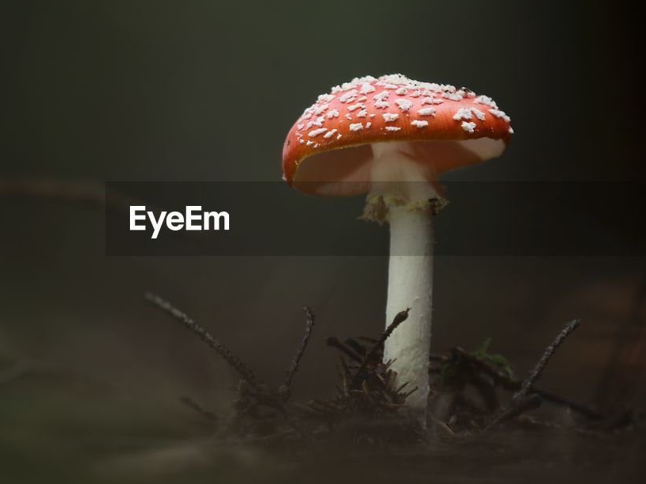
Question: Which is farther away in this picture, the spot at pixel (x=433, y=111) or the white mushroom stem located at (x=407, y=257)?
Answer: The white mushroom stem located at (x=407, y=257) is more distant.

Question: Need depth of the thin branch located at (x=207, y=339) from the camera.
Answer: The camera is 26.4 centimeters from the thin branch located at (x=207, y=339).

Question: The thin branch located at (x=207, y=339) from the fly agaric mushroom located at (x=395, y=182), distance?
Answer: Just about 11.7 centimeters.

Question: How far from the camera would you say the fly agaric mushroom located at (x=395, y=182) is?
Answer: 33.5 centimeters from the camera.

